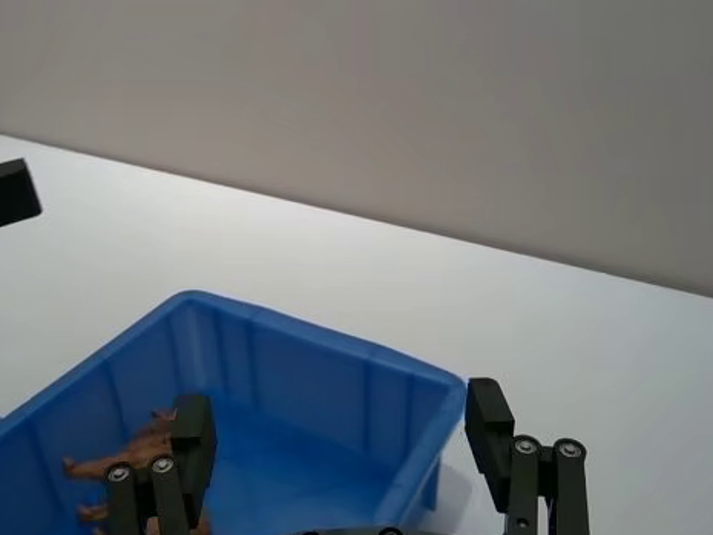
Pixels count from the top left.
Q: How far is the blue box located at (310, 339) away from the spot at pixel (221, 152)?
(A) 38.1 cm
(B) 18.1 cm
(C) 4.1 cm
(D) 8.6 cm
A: A
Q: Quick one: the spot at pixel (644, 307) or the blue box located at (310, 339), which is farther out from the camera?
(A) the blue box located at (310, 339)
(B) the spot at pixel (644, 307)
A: B
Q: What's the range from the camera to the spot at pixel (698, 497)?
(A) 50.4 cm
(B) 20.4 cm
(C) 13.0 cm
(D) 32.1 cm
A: D
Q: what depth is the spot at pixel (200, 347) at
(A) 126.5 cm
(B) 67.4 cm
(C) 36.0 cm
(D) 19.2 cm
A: C
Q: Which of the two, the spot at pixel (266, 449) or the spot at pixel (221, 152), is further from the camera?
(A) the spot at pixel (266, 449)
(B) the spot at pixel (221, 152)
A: B
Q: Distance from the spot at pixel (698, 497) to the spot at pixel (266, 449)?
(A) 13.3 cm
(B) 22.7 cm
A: B
